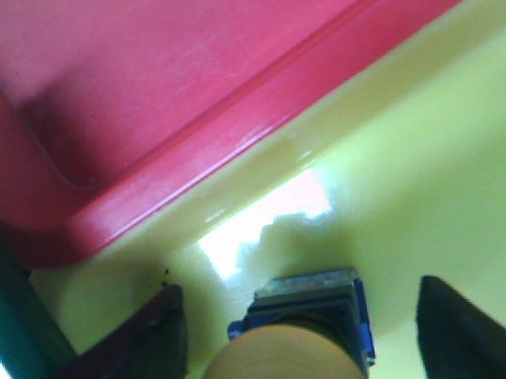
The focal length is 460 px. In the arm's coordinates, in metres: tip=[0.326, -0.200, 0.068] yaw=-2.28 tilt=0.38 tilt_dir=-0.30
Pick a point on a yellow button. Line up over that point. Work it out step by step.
Yellow button: pixel (285, 375)
Spot straight below the gripper: (306, 316)
Offset right in the picture ≈ 0.001 m
Offset up in the picture ≈ -0.002 m
Picture right, in the arm's axes = (cos(yaw), sin(yaw)) = (cos(-2.28), sin(-2.28)) = (-0.651, -0.759)
Picture up, in the arm's axes = (-sin(yaw), cos(yaw)) = (0.759, -0.651)
Move = offset right × picture right + offset up × picture up = 0.001 × (-0.651, -0.759) + (-0.002) × (0.759, -0.651) = (-0.002, 0.001) m
New position = tip + move = (0.326, -0.200) + (-0.002, 0.001) = (0.324, -0.199) m
Distance to move = √((-0.002)² + 0.001²) = 0.002 m
Lined up before moving (within 0.02 m)? 0.002 < 0.02, so yes
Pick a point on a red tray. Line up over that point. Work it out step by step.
Red tray: pixel (188, 69)
Spot straight below the gripper: (306, 316)
Offset right in the picture ≈ -0.043 m
Offset up in the picture ≈ 0.074 m
Picture right, in the arm's axes = (cos(yaw), sin(yaw)) = (cos(-2.28), sin(-2.28)) = (-0.651, -0.759)
Picture up, in the arm's axes = (-sin(yaw), cos(yaw)) = (0.759, -0.651)
Move = offset right × picture right + offset up × picture up = -0.043 × (-0.651, -0.759) + 0.074 × (0.759, -0.651) = (0.084, -0.016) m
New position = tip + move = (0.326, -0.200) + (0.084, -0.016) = (0.410, -0.216) m
Distance to move = √(0.084² + (-0.016)²) = 0.086 m
Lined up before moving (within 0.02 m)? 0.086 ≥ 0.02, so no
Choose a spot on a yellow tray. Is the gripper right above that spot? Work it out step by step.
Yellow tray: pixel (470, 164)
Spot straight below the gripper: (306, 316)
Offset right in the picture ≈ 0.049 m
Offset up in the picture ≈ 0.038 m
Picture right, in the arm's axes = (cos(yaw), sin(yaw)) = (cos(-2.28), sin(-2.28)) = (-0.651, -0.759)
Picture up, in the arm's axes = (-sin(yaw), cos(yaw)) = (0.759, -0.651)
Move = offset right × picture right + offset up × picture up = 0.049 × (-0.651, -0.759) + 0.038 × (0.759, -0.651) = (-0.003, -0.062) m
New position = tip + move = (0.326, -0.200) + (-0.003, -0.062) = (0.323, -0.262) m
Distance to move = √((-0.003)² + (-0.062)²) = 0.062 m
Lined up (within 0.02 m)? 0.062 ≥ 0.02, so no
